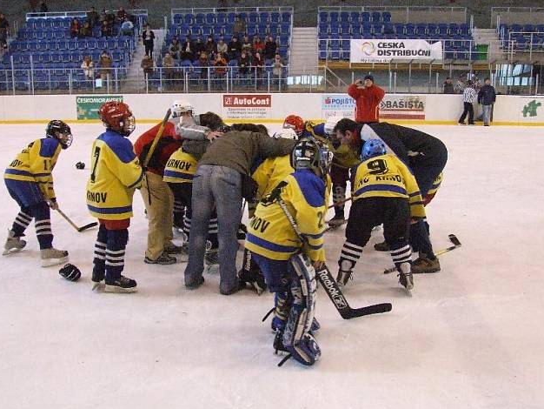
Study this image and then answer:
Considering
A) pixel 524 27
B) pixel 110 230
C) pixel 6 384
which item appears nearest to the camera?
pixel 6 384

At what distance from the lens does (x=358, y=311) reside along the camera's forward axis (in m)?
3.76

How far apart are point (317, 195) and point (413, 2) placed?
81.2 feet

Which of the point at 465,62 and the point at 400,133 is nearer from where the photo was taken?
the point at 400,133

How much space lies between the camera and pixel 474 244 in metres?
5.52

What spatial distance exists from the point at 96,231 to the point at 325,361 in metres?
3.68

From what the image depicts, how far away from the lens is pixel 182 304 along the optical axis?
4086mm

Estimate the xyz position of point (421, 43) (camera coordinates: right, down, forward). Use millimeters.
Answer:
(5172, -5533, 19180)

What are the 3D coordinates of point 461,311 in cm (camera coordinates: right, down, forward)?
(133, 75, 395)

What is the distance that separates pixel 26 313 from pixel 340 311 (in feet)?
7.13

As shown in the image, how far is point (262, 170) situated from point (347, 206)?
2865 mm

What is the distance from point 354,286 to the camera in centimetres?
448

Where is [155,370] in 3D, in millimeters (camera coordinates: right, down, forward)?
(-643, 916, 3125)

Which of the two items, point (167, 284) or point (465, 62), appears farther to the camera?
point (465, 62)

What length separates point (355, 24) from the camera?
76.2 feet

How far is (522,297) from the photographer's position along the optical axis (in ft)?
13.8

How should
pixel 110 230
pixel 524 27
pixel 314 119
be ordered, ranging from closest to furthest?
pixel 110 230 < pixel 314 119 < pixel 524 27

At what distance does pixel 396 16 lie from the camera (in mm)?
24568

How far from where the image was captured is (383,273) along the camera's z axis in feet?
15.7

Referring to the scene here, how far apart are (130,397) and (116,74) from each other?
700 inches

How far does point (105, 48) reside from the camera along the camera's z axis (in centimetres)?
2240

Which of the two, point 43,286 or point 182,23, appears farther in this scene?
point 182,23

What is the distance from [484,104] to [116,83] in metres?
12.1
